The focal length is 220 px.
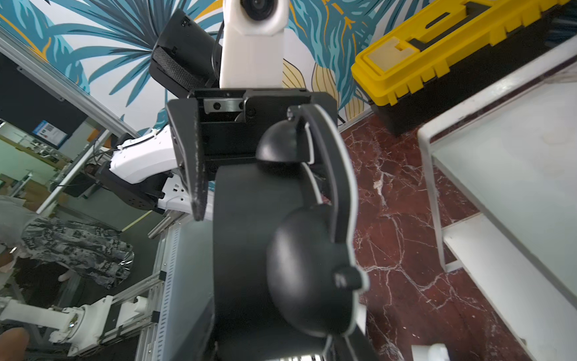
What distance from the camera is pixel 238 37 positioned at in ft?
0.467

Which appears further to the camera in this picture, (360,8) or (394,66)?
(360,8)

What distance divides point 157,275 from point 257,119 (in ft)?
2.750

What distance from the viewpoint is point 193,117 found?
135mm

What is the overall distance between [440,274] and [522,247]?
34.2 cm

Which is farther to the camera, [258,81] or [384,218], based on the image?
[384,218]

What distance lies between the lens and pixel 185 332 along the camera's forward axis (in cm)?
62.2

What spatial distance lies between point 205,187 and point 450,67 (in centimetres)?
56.9

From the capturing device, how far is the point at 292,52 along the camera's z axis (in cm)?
60.3

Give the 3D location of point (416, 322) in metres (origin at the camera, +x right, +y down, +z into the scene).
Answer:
(0.220, 0.229, 0.410)

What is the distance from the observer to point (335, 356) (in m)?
0.081

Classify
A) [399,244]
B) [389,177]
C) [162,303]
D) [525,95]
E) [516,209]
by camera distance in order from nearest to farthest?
[516,209], [525,95], [399,244], [389,177], [162,303]

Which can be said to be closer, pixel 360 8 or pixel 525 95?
pixel 525 95

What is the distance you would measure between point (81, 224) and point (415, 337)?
294.6cm

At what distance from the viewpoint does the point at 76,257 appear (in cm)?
199.0

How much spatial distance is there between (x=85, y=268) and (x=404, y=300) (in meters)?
2.808

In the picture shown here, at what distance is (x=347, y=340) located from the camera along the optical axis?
0.231 ft

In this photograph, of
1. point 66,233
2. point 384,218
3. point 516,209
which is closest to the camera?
point 516,209

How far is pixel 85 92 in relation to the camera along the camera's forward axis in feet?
1.800

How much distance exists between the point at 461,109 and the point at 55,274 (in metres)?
3.475

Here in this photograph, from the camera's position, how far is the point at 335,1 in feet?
1.796

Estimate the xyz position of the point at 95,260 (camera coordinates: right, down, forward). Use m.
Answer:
(-1.932, 0.746, 2.105)

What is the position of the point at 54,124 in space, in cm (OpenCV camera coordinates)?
(-72.5, -16.1, 63.4)
